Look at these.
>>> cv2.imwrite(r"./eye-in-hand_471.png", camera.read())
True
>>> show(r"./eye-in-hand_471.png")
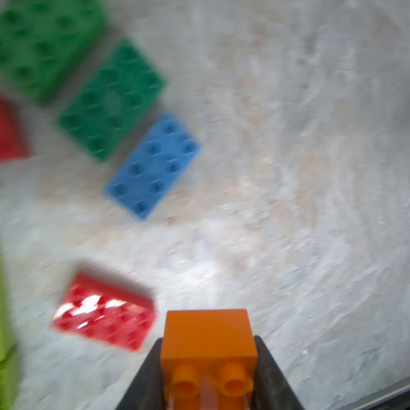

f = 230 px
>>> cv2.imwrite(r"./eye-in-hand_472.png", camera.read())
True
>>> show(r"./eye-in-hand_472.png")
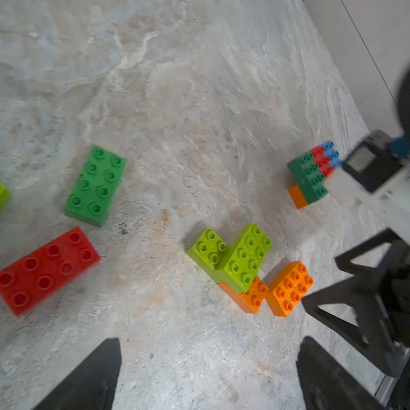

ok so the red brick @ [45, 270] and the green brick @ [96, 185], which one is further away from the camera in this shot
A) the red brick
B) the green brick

B

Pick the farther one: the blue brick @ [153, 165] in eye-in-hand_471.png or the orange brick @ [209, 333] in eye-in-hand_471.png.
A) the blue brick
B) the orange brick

A

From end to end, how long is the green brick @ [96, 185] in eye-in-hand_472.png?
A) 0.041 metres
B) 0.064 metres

B

